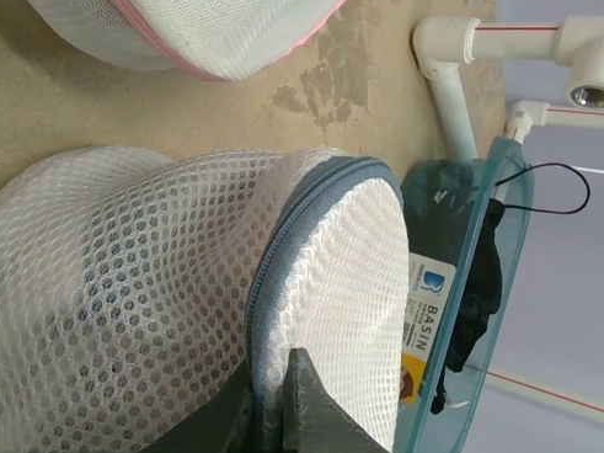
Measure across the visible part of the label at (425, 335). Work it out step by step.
Physical size ≈ 10.3 cm
Edge pixels: (422, 381), (432, 258)
Size in the image = sqrt((432 - 422)^2 + (381 - 258)^2) = 123 px
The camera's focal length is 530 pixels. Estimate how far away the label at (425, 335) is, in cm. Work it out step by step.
Distance = focal length * physical size / size in the image = 530 * 10.3 / 123 = 44.4 cm
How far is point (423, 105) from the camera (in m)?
0.48
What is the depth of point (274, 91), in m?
0.30
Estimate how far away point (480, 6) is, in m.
0.54
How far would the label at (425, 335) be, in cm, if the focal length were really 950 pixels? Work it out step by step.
Distance = focal length * physical size / size in the image = 950 * 10.3 / 123 = 79.6 cm
